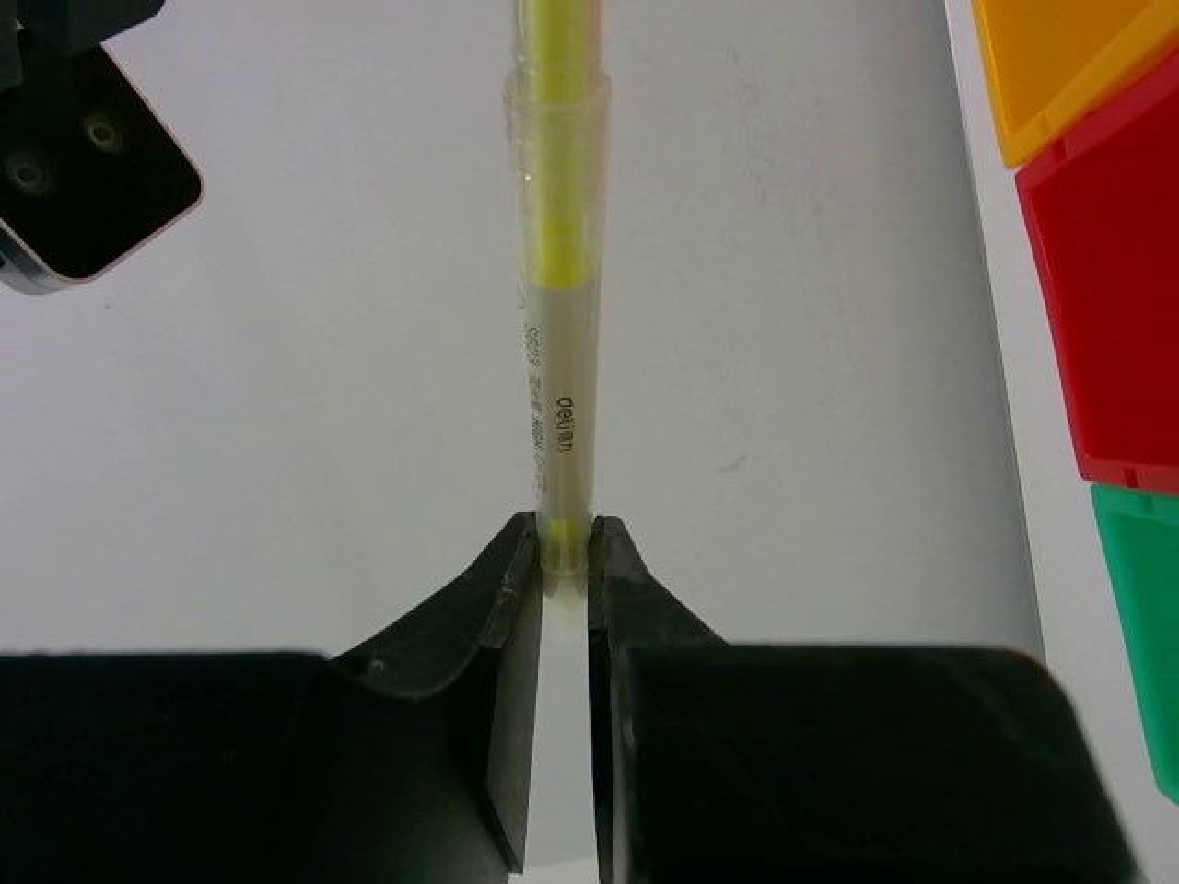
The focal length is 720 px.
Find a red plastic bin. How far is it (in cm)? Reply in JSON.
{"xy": [1098, 194], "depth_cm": 25.2}
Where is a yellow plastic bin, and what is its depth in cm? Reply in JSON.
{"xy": [1058, 56], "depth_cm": 25.4}
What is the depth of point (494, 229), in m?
0.56
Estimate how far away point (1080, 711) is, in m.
0.51
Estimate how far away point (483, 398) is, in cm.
59.0
